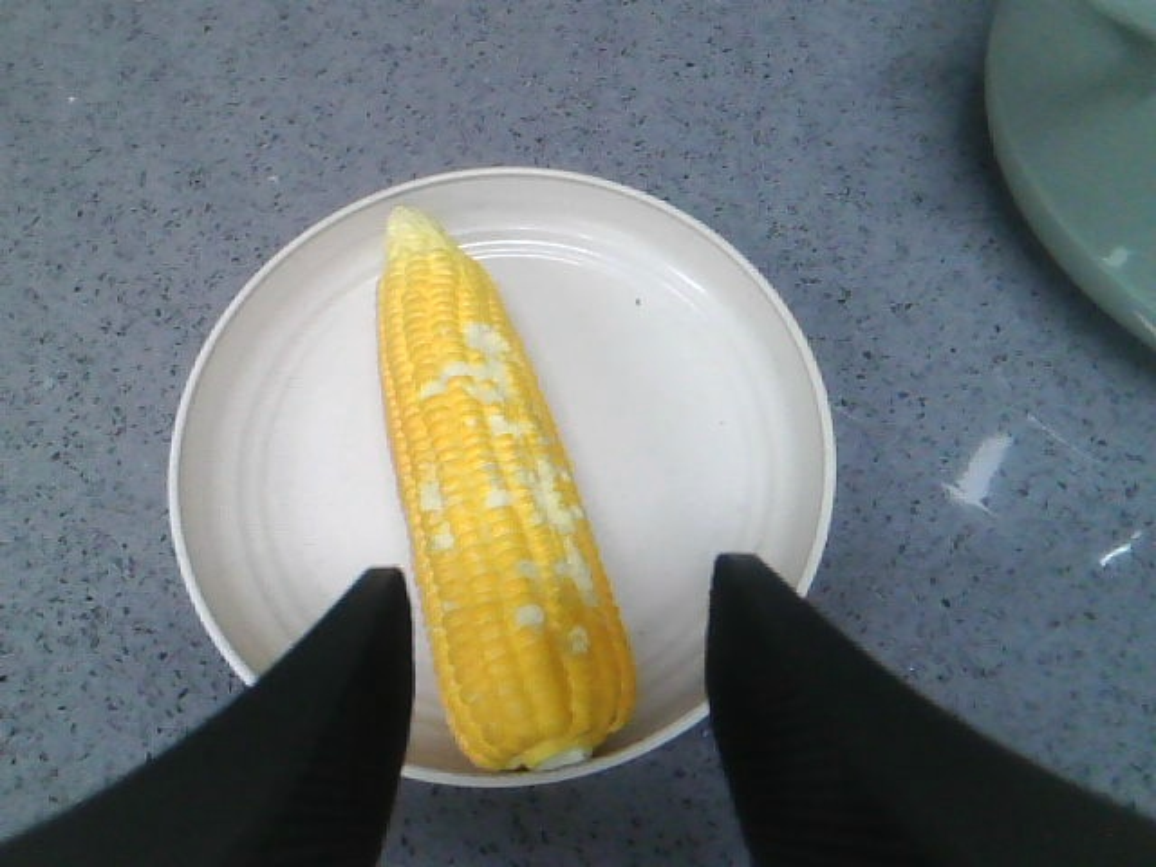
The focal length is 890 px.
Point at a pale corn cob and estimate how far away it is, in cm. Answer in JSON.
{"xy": [524, 624], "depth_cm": 20.5}
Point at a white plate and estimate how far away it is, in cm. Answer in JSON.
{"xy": [672, 360], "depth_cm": 28.8}
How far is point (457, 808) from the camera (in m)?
0.235
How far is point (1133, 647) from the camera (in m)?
0.256
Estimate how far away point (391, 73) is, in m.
0.358
